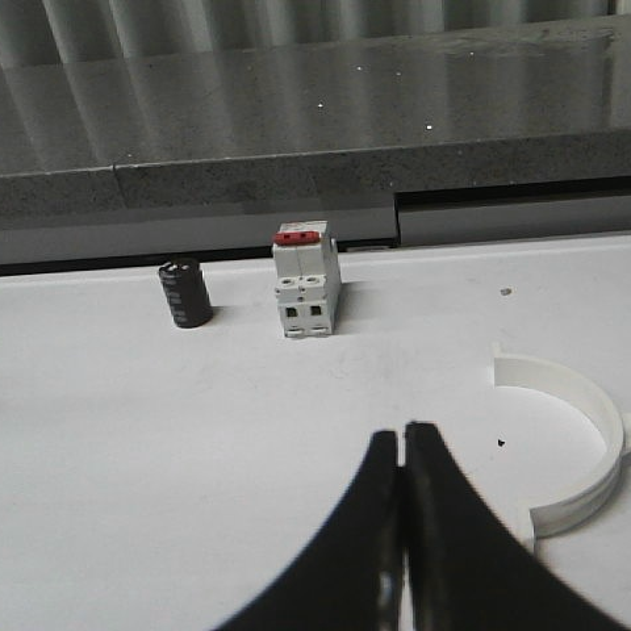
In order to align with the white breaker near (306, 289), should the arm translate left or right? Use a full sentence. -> Measured against the claw, the white breaker near (306, 289) lies left.
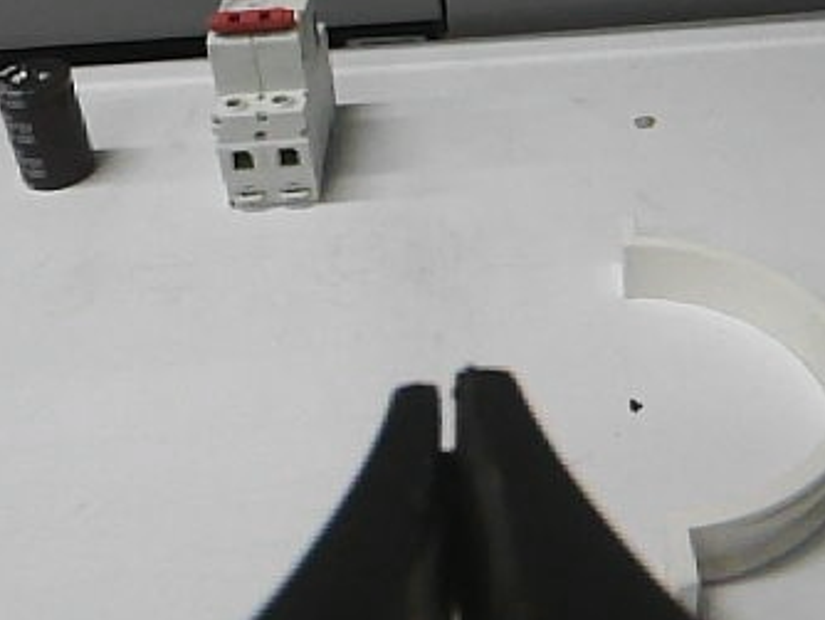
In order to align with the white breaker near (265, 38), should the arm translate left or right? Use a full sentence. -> Measured against the claw, the white breaker near (265, 38) lies left.
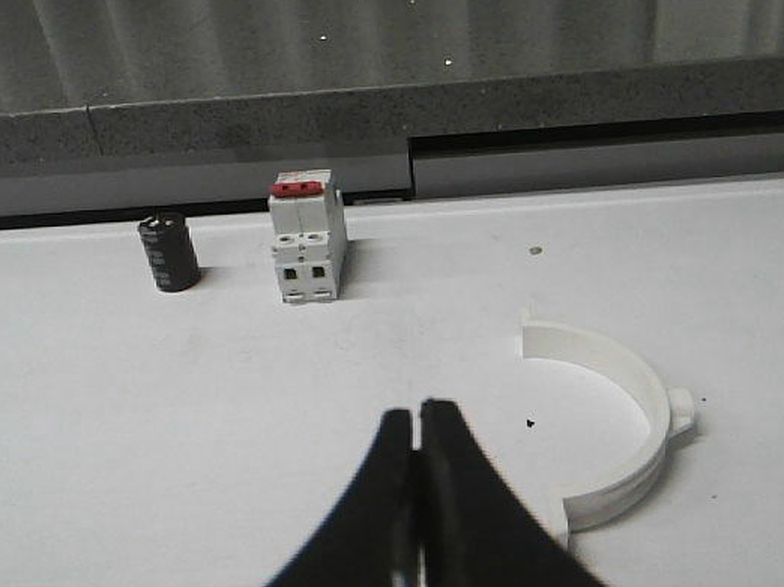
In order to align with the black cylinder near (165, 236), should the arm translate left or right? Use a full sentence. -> Measured against the claw, the black cylinder near (165, 236) lies left.
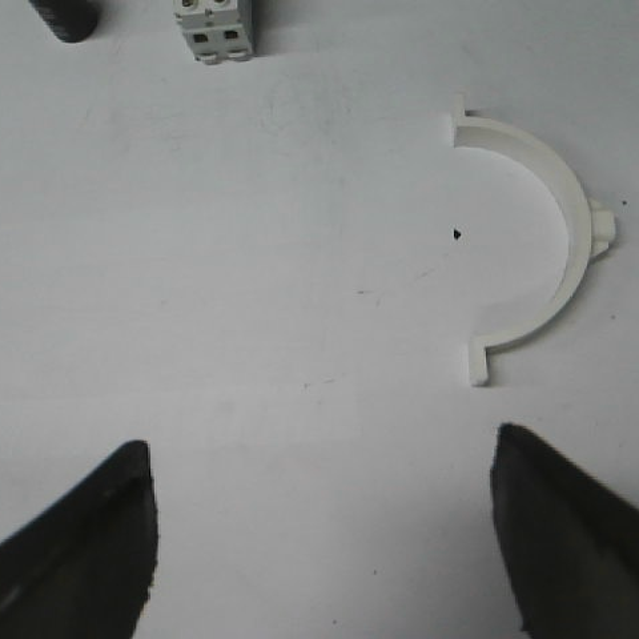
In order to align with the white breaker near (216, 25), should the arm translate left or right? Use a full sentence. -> Measured against the claw, the white breaker near (216, 25) lies left.
